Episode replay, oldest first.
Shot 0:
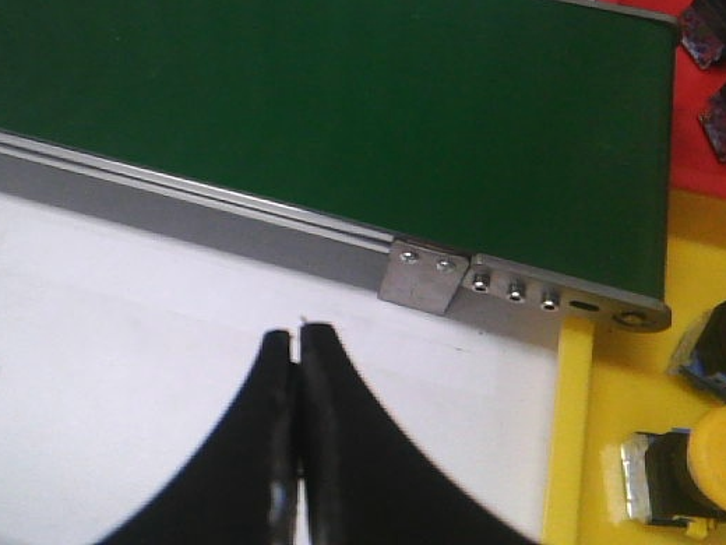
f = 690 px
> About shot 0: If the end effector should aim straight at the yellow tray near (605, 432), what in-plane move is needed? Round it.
Slide 14 cm to the right and 14 cm down.
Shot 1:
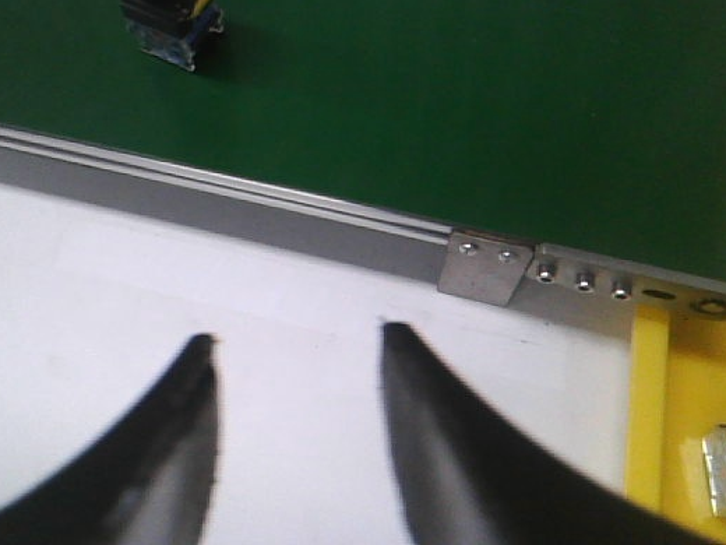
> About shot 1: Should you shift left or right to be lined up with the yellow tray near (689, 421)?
Confirmed: right.
